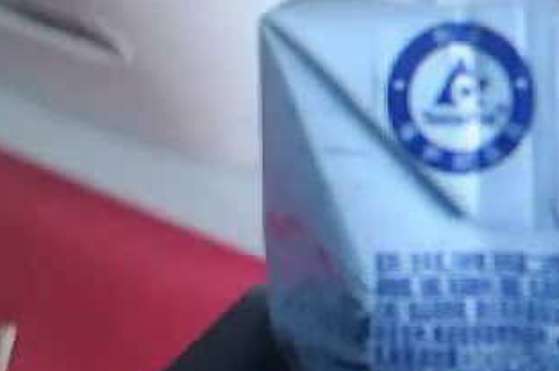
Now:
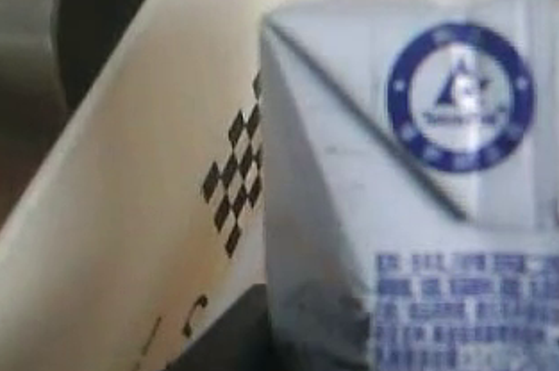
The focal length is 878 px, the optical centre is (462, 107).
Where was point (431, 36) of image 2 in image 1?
moved
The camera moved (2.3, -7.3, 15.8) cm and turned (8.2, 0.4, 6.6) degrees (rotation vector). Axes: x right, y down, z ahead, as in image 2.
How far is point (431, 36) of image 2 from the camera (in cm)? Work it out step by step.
Same point in image 1: it moved, so can't triangulate
Depth by eye ≈ 8.2 cm
